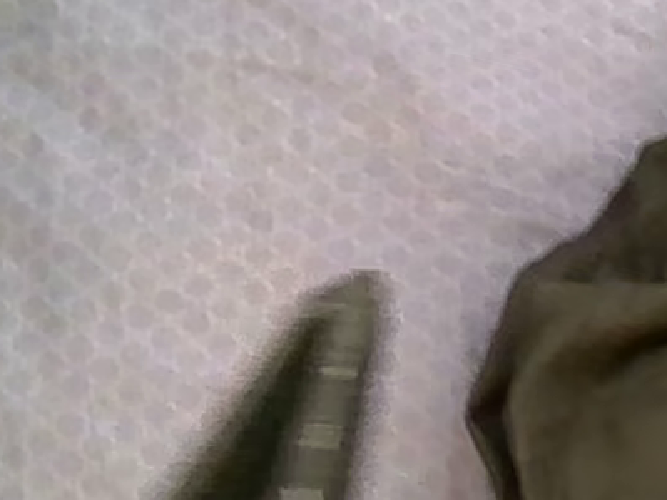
From where this photo was taken, how far away is the surface at (492, 353), in inches? Answer in JSON.
Answer:
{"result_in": 9.9}
Checking: how far is the surface at (56, 469) from my camera right now, in inches? Answer in JSON.
Answer:
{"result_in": 10.4}
Which is nearer to the camera, would you say: the surface at (585, 474) or the surface at (64, 114)? Answer in JSON.
Answer:
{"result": "surface at (585, 474)"}
Camera-to-surface at (413, 156) range, in inches? Answer in JSON.
Answer:
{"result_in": 10.8}
What distance is there between the surface at (64, 114) and the surface at (413, 156), in inches? Answer in JSON.
Answer:
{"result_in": 3.4}
